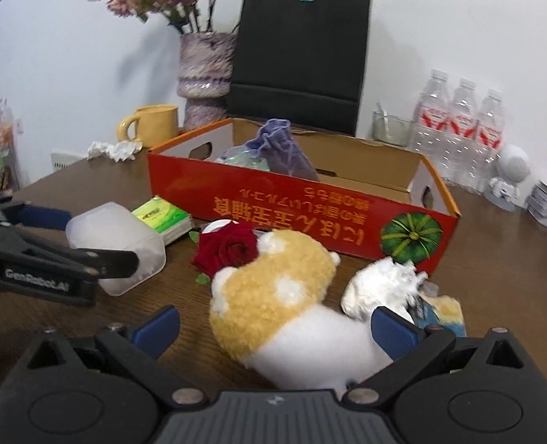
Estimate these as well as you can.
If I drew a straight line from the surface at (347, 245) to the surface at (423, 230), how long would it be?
0.076m
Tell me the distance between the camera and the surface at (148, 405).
0.048m
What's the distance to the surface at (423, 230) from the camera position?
0.252m
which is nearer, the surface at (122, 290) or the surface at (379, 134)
the surface at (122, 290)
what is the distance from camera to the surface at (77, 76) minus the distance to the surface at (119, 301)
0.618m
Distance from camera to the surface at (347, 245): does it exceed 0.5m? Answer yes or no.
no
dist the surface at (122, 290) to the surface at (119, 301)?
0.009m
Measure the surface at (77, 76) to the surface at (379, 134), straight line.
1.037m
